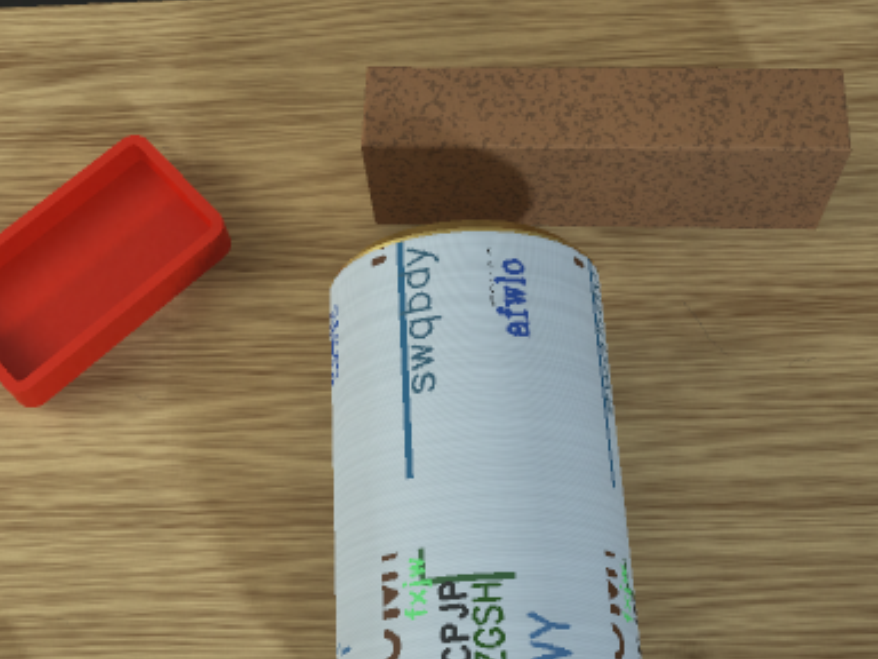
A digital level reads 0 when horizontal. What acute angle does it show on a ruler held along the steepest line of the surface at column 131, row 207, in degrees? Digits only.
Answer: 0
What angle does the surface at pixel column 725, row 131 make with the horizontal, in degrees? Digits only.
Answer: 0
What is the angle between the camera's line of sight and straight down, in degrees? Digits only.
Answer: 23
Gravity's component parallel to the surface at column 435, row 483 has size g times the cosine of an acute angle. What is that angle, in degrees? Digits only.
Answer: 76
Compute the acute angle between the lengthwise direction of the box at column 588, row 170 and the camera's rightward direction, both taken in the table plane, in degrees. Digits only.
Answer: 2
